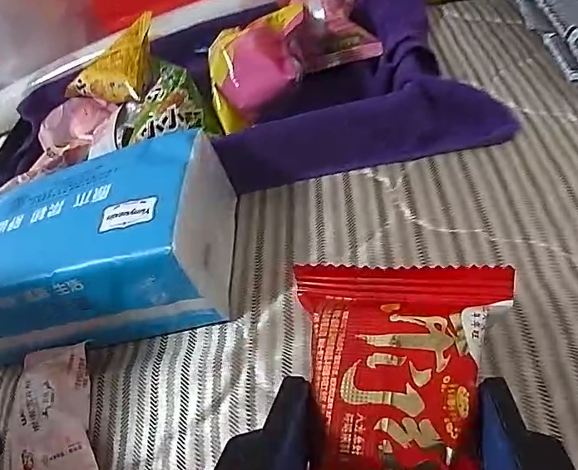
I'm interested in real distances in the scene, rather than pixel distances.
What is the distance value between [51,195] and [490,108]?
239 millimetres

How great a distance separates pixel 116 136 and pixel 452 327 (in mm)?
292

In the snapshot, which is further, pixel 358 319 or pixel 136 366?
pixel 136 366

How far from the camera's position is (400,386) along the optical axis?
10.3cm

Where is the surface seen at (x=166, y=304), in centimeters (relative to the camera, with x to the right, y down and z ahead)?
(-5.3, 2.9, 21.6)

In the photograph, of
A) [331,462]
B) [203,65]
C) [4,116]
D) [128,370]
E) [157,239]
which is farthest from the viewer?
[4,116]

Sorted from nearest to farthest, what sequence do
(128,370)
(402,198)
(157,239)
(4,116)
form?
(157,239)
(128,370)
(402,198)
(4,116)

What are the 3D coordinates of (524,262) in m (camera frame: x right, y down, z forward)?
(0.101, 0.011, 0.205)

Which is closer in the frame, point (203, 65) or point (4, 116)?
point (203, 65)

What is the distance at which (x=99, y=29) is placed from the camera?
1.731 feet

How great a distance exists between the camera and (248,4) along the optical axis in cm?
41.7

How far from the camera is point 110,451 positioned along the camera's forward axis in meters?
0.20

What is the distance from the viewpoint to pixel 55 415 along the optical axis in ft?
0.66

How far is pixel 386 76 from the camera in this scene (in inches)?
11.50

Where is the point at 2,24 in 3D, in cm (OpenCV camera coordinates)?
(-30.8, -21.5, 44.0)

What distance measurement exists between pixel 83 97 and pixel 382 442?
39.0 cm

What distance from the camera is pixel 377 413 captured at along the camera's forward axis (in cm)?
10.1

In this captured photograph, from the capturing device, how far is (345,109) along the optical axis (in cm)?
25.8

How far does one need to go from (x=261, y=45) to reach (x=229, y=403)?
0.632ft

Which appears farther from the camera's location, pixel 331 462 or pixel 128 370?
pixel 128 370

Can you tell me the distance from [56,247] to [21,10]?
0.38 meters

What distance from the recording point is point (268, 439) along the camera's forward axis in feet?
0.30

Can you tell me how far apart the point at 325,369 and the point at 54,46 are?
51.5cm
